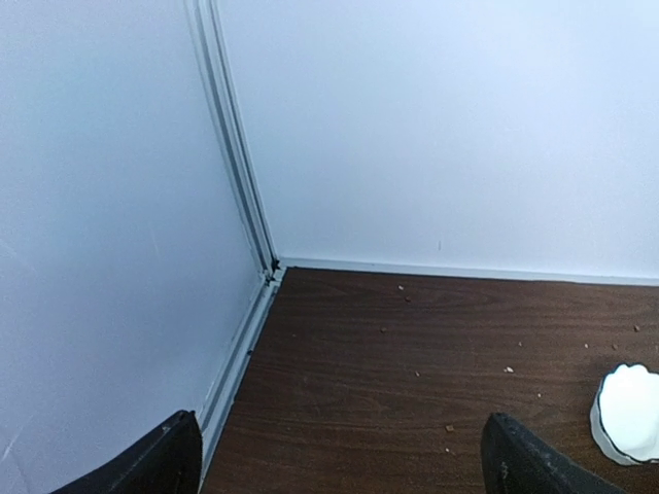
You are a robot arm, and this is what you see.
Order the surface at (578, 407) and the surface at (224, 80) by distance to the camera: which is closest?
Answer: The surface at (578, 407).
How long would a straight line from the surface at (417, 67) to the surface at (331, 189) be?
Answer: Best guess: 23.1 centimeters.
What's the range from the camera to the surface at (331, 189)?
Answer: Roughly 53.9 centimeters.
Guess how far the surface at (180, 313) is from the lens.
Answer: Around 41.4 centimeters.
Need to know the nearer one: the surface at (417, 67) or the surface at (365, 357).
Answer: The surface at (417, 67) is the nearer one.
